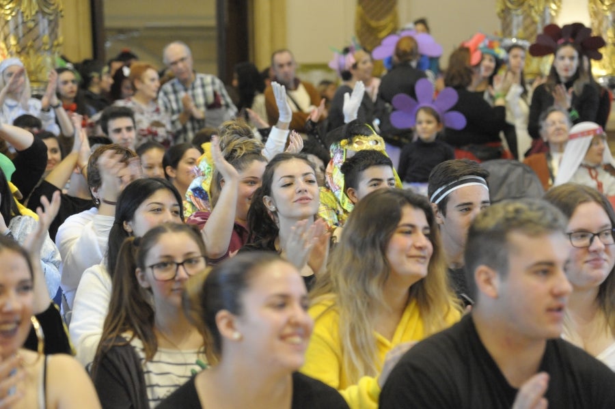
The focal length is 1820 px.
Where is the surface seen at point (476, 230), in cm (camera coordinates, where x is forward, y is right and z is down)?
(407, 38, 6)

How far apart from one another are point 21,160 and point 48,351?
349cm

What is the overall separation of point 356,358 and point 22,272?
42.3 inches

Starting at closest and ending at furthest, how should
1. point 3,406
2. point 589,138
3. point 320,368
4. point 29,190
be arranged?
point 3,406
point 320,368
point 29,190
point 589,138

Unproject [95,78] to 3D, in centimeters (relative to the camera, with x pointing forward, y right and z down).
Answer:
(1537, -179, -107)

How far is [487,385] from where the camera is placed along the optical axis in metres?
3.91

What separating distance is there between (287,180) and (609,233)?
1.60 meters

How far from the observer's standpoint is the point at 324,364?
4.82 m

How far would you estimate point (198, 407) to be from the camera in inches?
157

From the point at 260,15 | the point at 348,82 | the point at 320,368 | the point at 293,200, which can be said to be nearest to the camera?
the point at 320,368

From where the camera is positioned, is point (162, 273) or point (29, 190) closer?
point (162, 273)

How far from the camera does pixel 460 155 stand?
41.1ft

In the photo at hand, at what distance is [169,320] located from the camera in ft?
16.8

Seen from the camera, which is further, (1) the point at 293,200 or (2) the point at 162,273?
(1) the point at 293,200

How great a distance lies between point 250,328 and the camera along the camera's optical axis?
3893mm

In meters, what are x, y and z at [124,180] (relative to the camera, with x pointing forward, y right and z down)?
(7.62, -0.77, -0.10)

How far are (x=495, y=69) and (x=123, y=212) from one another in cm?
827

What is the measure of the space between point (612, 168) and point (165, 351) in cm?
629

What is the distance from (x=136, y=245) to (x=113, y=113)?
5073mm

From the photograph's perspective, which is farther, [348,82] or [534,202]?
[348,82]

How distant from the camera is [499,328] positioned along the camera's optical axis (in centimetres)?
395

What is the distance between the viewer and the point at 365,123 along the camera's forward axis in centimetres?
844

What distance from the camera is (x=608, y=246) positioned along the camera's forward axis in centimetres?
546
